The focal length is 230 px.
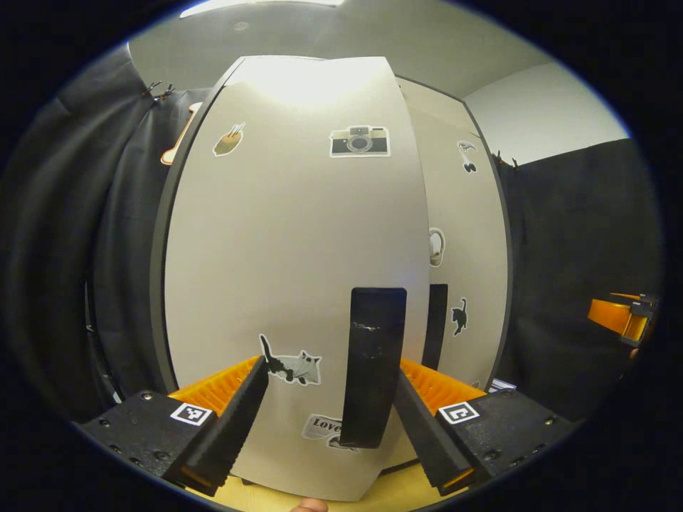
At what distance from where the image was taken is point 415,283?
0.143 m

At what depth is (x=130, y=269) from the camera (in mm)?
399

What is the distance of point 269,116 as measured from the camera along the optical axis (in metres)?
0.182

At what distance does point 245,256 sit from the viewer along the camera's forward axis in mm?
161

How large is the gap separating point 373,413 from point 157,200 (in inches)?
26.33

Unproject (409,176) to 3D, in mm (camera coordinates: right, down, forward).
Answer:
(51, -67, 154)

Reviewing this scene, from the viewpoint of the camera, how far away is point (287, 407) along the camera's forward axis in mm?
136

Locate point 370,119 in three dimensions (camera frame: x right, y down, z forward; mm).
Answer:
(28, -137, 165)

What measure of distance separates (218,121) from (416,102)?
336 millimetres

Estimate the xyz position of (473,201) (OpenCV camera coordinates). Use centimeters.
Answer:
(20.3, -9.4, 29.7)

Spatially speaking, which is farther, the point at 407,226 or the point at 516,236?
the point at 516,236

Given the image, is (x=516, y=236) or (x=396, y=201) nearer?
(x=396, y=201)

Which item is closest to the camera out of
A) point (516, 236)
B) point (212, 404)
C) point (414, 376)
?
point (212, 404)

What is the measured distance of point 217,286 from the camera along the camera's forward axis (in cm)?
16.2

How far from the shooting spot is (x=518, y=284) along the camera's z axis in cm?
56.1

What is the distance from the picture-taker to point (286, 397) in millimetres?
138

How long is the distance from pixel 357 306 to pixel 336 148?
0.136 metres

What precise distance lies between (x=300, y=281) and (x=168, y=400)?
0.385 ft

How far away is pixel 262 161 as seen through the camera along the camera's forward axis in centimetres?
17.2

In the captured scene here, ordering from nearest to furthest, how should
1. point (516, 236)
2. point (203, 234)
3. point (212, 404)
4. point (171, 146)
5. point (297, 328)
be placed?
point (212, 404) < point (297, 328) < point (203, 234) < point (171, 146) < point (516, 236)

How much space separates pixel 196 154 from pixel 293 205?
0.150 meters

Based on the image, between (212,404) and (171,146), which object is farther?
(171,146)

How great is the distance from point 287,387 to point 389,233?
0.146 meters
